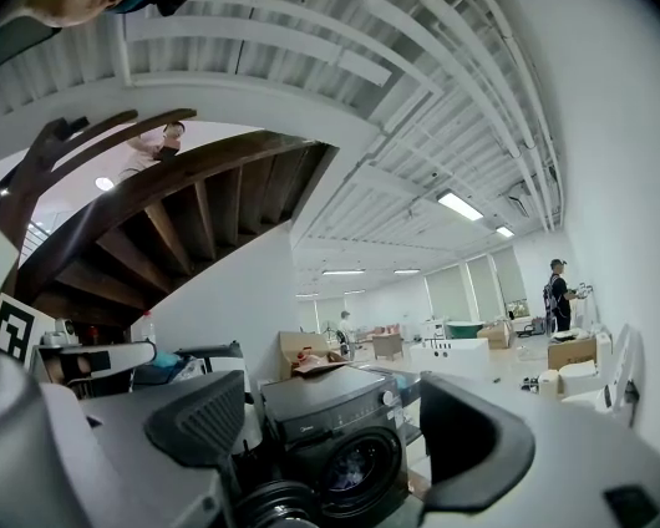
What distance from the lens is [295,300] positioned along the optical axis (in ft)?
7.14

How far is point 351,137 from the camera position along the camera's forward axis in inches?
47.75

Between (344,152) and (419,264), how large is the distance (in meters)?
5.01

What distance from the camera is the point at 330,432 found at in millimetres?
554

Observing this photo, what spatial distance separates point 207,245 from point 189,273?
1.296 ft

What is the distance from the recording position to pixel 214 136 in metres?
0.86

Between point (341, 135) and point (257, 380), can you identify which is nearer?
point (341, 135)

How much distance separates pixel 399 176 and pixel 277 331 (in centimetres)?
222.4

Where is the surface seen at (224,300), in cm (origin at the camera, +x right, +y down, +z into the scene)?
(-107.8, 35.9, 175.2)

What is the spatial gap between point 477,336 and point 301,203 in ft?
17.30

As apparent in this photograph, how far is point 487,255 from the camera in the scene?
4.73m

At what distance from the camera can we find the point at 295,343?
191.6 centimetres

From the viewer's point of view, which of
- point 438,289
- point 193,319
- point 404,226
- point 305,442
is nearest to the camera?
point 305,442

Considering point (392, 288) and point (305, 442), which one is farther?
point (392, 288)

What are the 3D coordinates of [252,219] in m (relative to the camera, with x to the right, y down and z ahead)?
(-0.758, -0.443, 1.766)

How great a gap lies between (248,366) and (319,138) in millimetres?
2096

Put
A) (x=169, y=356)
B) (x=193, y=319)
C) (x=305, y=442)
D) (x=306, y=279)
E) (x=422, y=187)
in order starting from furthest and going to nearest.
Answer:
(x=306, y=279)
(x=422, y=187)
(x=193, y=319)
(x=169, y=356)
(x=305, y=442)

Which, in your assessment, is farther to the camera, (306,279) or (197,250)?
(306,279)

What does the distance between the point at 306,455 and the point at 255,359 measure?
4.729ft

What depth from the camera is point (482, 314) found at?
4744 millimetres

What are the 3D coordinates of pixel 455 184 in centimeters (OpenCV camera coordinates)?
(164.2, -107.9, 217.5)

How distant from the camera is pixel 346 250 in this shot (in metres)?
3.80

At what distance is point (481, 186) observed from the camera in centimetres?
220.4
